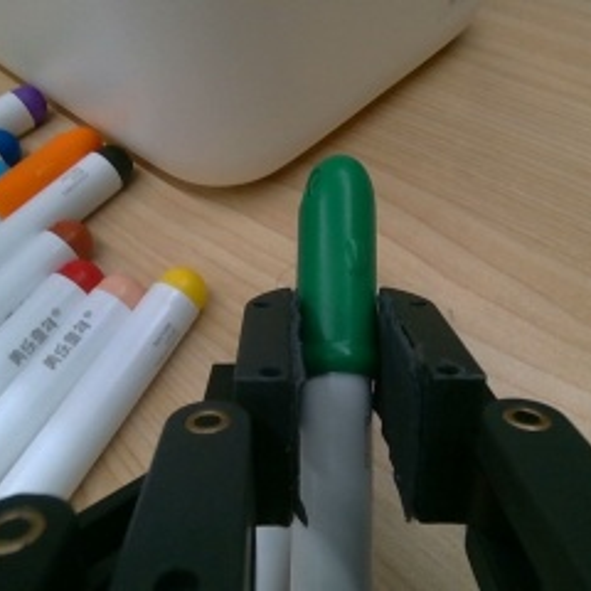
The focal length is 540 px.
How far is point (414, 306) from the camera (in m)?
0.091
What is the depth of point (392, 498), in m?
0.123
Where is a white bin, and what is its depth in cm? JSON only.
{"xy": [203, 75], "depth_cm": 14.0}
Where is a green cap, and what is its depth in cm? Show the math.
Position in the image: (333, 247)
Edges: (299, 267), (375, 267)
Size in pixels = 375 − 299 = 76 px
Physical size ≈ 1.4 cm
Distance from the camera = focal length × physical size ÷ size in pixels = 540 × 1.4 ÷ 76 = 9.9 cm
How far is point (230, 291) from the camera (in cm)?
16.2
